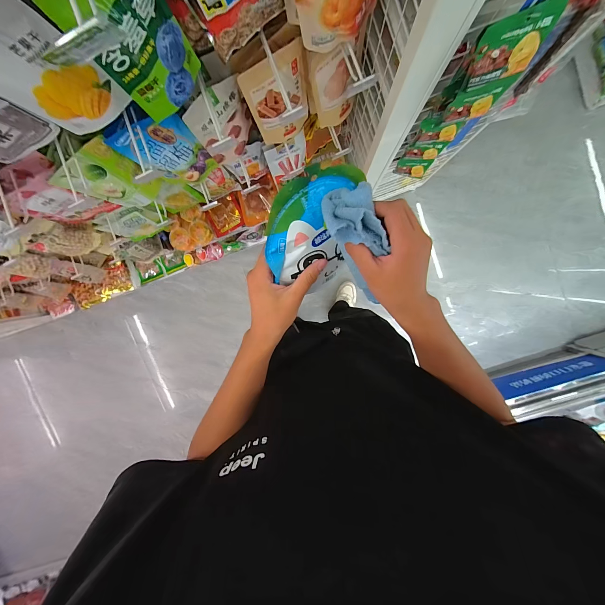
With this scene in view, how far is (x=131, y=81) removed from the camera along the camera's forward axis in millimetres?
429

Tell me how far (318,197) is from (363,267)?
0.09 meters

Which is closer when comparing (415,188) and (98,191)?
(98,191)

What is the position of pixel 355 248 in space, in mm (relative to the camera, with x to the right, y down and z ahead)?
(60, -61, 303)

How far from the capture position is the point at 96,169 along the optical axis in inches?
25.86

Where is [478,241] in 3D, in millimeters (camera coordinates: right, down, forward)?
(961, -332, 1466)

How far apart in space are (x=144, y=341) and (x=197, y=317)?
387mm

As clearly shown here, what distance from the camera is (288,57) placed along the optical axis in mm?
575

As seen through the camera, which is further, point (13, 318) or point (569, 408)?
point (13, 318)

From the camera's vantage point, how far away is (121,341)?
1762 mm

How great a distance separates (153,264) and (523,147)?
6.475ft

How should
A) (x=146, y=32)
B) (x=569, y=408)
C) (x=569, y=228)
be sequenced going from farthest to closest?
(x=569, y=228), (x=569, y=408), (x=146, y=32)

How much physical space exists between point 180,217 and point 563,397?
192.6 cm

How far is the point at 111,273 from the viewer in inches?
57.30

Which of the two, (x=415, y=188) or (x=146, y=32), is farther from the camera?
(x=415, y=188)

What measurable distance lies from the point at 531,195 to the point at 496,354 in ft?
2.80

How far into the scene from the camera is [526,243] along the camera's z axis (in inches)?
56.87

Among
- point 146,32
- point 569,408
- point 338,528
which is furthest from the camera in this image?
point 569,408

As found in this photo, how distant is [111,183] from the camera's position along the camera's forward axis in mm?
710

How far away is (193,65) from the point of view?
0.49 meters

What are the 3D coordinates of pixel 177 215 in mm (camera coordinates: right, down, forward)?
(-529, -369, 1142)

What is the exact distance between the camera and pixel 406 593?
23.5 centimetres

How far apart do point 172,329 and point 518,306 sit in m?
2.05
